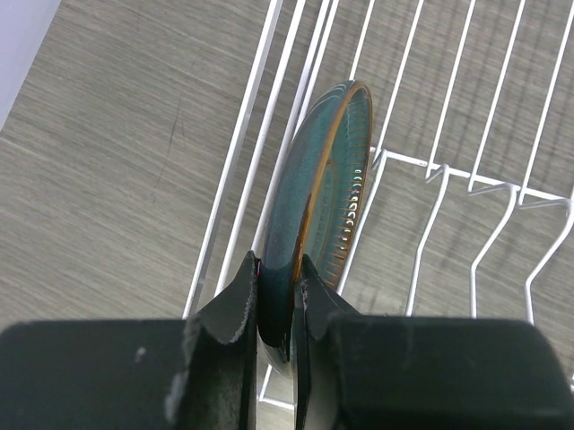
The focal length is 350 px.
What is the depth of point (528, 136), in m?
0.23
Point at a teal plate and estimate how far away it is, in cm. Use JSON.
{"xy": [303, 226], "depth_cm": 10.6}
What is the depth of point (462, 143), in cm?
23.5
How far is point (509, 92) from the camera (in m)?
0.23
